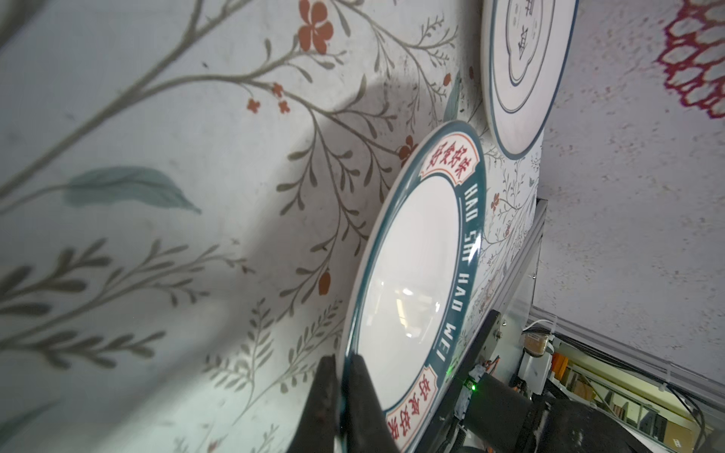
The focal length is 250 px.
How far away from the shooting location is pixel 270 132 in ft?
0.259

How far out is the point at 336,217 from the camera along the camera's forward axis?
10.7cm

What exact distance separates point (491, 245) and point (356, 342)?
0.772 ft

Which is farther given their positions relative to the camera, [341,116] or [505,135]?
[505,135]

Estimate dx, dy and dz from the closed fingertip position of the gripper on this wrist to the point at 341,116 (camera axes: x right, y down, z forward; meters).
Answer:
(-0.002, -0.089, 0.000)

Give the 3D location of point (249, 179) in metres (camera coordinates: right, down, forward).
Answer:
(-0.029, -0.013, 0.078)

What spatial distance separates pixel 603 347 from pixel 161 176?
0.802 metres

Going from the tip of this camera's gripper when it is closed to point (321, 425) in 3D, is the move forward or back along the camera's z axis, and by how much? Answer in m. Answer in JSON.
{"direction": "back", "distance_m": 0.033}

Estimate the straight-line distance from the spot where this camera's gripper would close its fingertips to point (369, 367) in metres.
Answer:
0.050

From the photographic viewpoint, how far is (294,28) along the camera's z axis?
7.7 cm

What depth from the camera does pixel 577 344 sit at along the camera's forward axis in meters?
0.560

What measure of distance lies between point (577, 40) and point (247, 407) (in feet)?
1.497

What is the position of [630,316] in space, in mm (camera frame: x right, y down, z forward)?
(526, 159, 466)

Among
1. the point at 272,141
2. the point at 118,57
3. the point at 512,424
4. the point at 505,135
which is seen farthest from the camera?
the point at 512,424

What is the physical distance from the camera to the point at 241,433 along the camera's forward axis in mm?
100

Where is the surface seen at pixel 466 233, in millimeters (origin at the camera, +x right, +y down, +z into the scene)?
(88, 6, 183)

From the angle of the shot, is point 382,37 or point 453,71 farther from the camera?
point 453,71

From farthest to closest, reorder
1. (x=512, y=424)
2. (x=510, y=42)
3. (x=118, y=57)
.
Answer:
(x=512, y=424)
(x=510, y=42)
(x=118, y=57)

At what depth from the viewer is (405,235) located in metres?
0.141

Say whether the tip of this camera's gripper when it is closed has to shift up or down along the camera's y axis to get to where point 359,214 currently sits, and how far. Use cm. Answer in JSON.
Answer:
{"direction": "up", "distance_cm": 5.5}

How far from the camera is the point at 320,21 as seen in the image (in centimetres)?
8.2

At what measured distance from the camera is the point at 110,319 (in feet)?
0.206

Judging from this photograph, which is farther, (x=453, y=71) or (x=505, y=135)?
(x=505, y=135)

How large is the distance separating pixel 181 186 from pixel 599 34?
435 mm

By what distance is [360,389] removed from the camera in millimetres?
77

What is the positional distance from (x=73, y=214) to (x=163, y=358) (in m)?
0.043

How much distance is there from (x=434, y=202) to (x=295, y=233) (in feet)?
0.292
